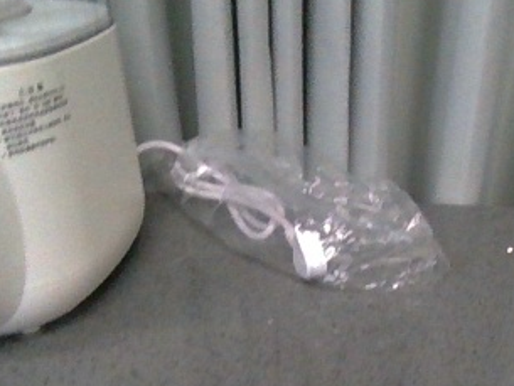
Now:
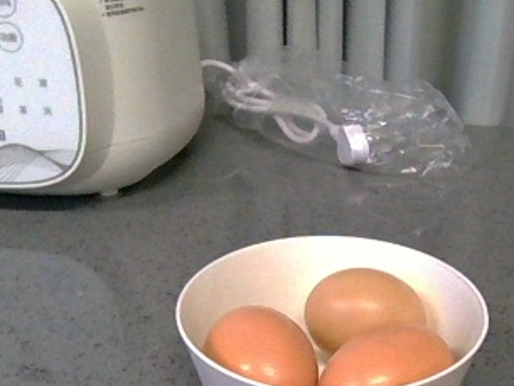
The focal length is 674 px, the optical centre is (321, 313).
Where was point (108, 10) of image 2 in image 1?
[10, 150]
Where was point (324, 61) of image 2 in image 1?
[282, 147]
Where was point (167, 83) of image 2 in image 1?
[92, 209]
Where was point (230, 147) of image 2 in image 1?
[176, 246]
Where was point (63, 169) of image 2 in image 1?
out of view
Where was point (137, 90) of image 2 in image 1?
[52, 229]
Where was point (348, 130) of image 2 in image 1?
[303, 239]
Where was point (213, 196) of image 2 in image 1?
[149, 329]
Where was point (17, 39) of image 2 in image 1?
out of view
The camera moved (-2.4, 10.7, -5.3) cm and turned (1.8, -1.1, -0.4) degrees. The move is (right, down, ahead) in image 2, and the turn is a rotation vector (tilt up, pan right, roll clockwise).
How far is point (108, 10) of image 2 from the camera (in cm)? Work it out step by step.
In image 1: (10, 150)
Lens distortion: small
With the camera's turn undone = (10, 150) rotated by (-1.8, 1.1, 0.4) degrees = (29, 171)
Parallax in y = 171 - 10 = 161 px
Pixels from centre = 171 - 313 = -142 px
Depth = (focal length * move down - pixels from centre * move ahead) / parallax = (674 * 10.7 - (-142) * (-5.3)) / 161 = (7211.8 - 752.6) / 161 = 6459.2 / 161 = 40.1 cm
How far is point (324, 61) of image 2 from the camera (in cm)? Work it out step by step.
In image 1: (282, 147)
Lens distortion: small
With the camera's turn undone = (282, 147) rotated by (-1.8, 1.1, 0.4) degrees = (296, 169)
Parallax in y = 169 - 61 = 108 px
Pixels from centre = 169 - 313 = -144 px
Depth = (focal length * move down - pixels from centre * move ahead) / parallax = (674 * 10.7 - (-144) * (-5.3)) / 108 = (7211.8 - 763.2) / 108 = 6448.6 / 108 = 59.7 cm
